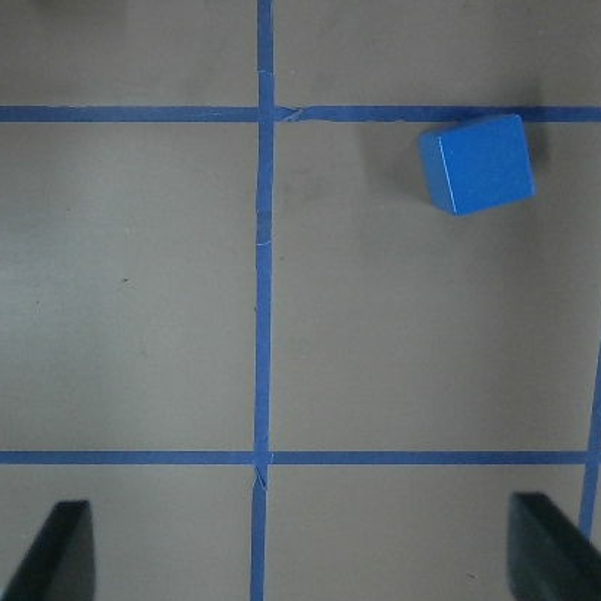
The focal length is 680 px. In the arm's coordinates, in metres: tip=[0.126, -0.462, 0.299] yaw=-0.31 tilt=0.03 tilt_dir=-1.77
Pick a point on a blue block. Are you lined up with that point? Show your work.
Blue block: pixel (475, 162)
Where the gripper would land: (262, 289)
Gap right in the picture ≈ 0.124 m
Gap up in the picture ≈ 0.082 m
Picture right, in the arm's axes = (cos(yaw), sin(yaw)) = (cos(-0.31), sin(-0.31)) = (0.952, -0.305)
Picture up, in the arm's axes = (-sin(yaw), cos(yaw)) = (0.305, 0.952)
Move = gap right × picture right + gap up × picture up = 0.124 × (0.952, -0.305) + 0.082 × (0.305, 0.952) = (0.143, 0.040) m
Target = tip + move = (0.126, -0.462) + (0.143, 0.040) = (0.269, -0.422) m
Length of the move = √(0.143² + 0.040²) = 0.148 m
Lined up (within 0.02 m)? 0.148 ≥ 0.02, so no
